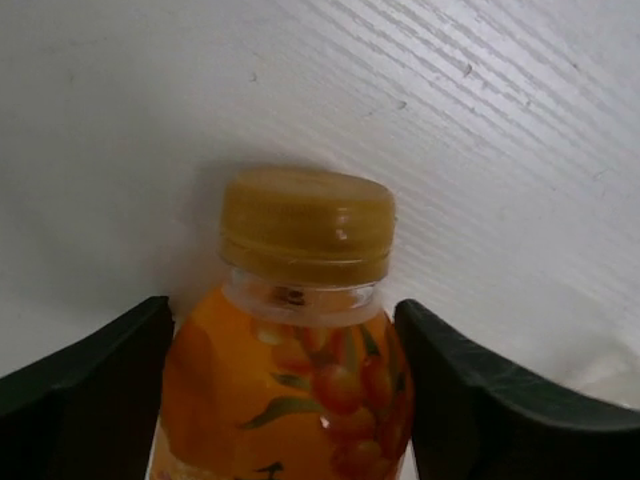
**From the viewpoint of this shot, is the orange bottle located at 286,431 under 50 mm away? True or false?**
false

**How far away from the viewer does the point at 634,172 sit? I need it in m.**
0.159 m

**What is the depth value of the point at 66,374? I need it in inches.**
3.5 in

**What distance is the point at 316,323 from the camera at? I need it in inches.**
4.3 in

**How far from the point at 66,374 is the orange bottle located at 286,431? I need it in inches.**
1.7 in

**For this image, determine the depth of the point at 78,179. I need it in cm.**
13.1 cm

